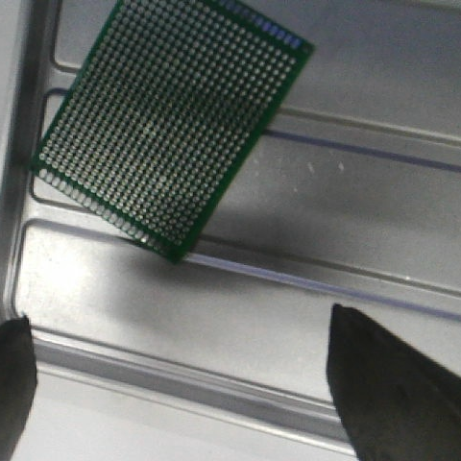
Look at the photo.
Prompt: Up or down in my own frame, to aim at the green perforated circuit board @ (181, 82)?
Response: Up.

Prompt: how far left right up down to get on the shallow grey metal tray @ (352, 206)
Response: Right by 5.4 cm and up by 2.2 cm.

Prompt: how far away is the green perforated circuit board @ (181, 82) from the camera in this shot
Response: ~15.1 cm.

